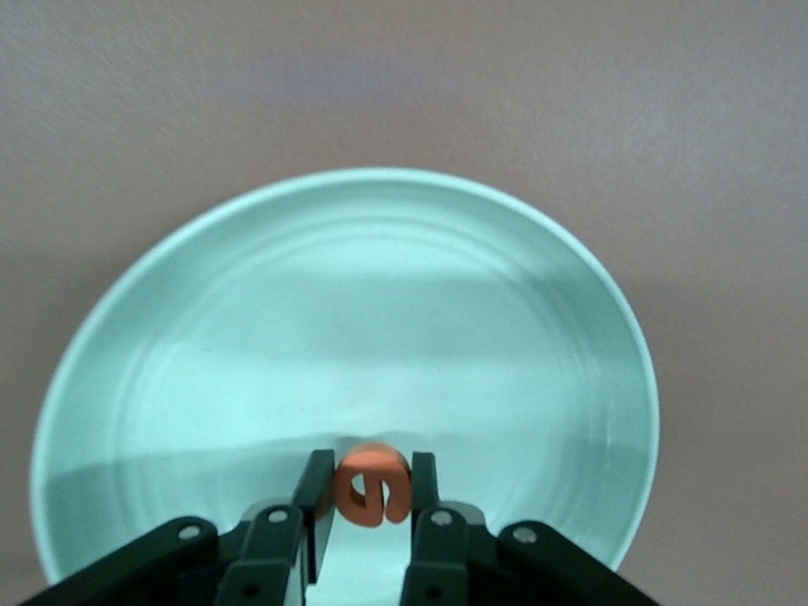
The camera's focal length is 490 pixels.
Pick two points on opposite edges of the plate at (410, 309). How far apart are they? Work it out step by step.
Physical span ~ 18.1 cm
Edge pixels: (54, 377), (650, 364)
Span in the image = sqrt((650 - 54)**2 + (377 - 364)**2) = 596 px
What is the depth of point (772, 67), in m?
0.183
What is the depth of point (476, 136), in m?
0.166
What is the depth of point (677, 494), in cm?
21.4
